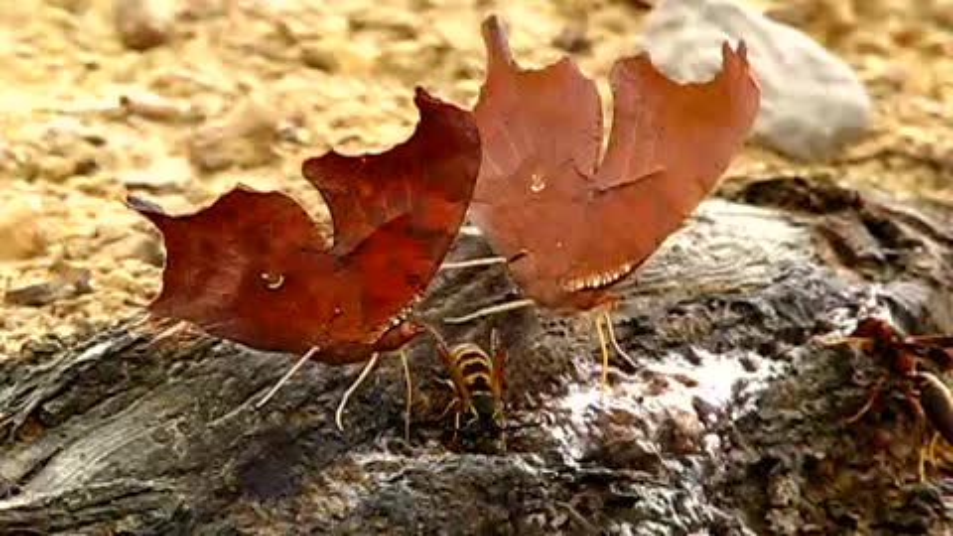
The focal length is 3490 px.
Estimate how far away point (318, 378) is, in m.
0.364
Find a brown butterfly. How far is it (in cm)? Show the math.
Location: (590, 195)
Edges: (487, 235), (749, 72)
Apparent span = √((749 - 487)² + (235 - 72)²) = 309 px
Real span ≈ 3.2 cm
Depth = focal length × real span / apparent span = 3490 × 3.2 / 309 = 36.1 cm
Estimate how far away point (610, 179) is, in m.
0.367
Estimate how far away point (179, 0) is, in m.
0.505
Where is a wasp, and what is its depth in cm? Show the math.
Location: (477, 390)
Edges: (469, 344), (483, 441)
Apparent span = √((483 - 469)² + (441 - 344)²) = 98 px
Real span ≈ 1.0 cm
Depth = focal length × real span / apparent span = 3490 × 1.0 / 98 = 35.6 cm
